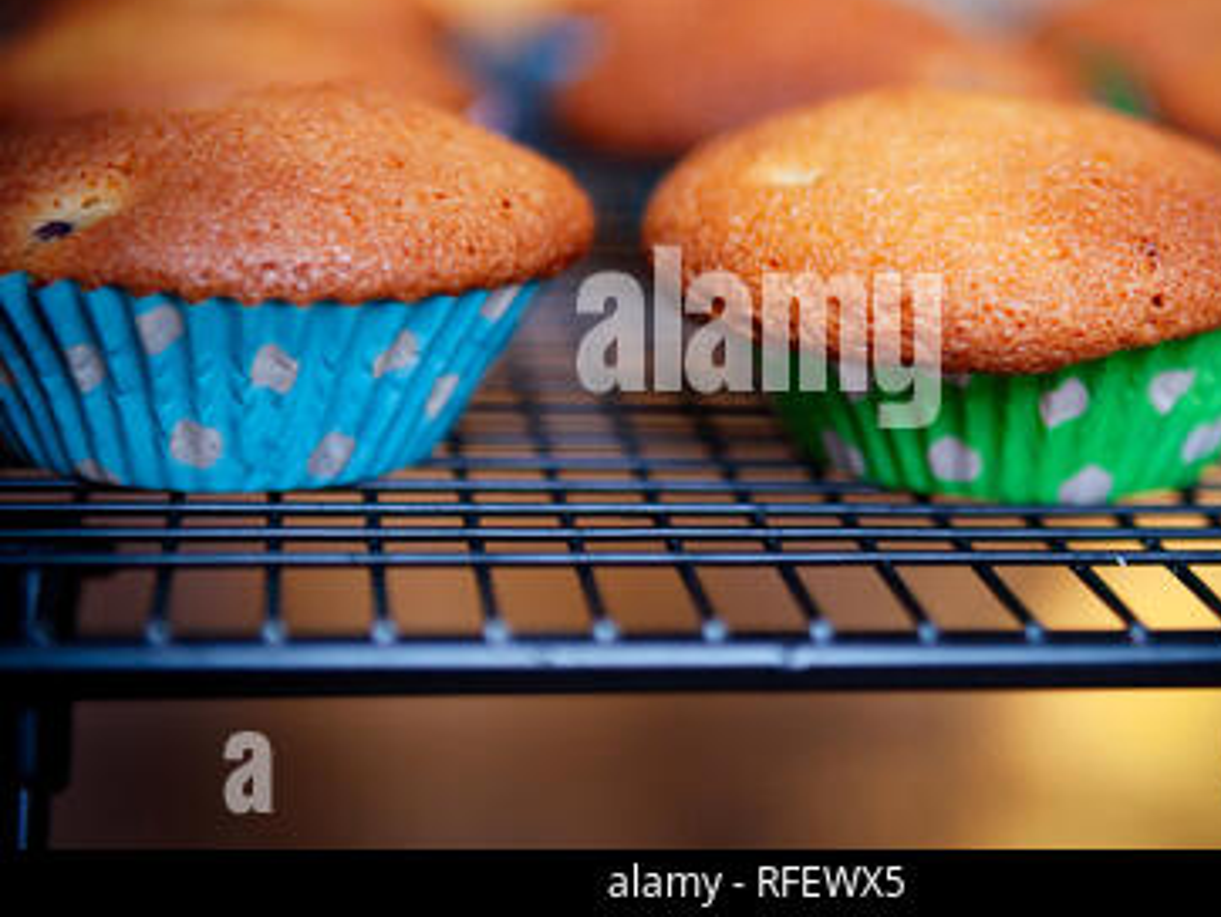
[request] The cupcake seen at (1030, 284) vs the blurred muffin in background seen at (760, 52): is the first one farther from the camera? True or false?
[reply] False
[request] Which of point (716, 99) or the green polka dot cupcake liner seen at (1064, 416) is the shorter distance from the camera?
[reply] The green polka dot cupcake liner seen at (1064, 416)
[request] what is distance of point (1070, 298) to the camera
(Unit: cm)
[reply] ~22.0 centimetres
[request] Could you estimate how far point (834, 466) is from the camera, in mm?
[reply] ~253 millimetres
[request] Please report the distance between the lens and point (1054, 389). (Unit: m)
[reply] ~0.237 metres
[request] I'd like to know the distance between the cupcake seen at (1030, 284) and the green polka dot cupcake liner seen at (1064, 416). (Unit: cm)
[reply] ~2.2 centimetres
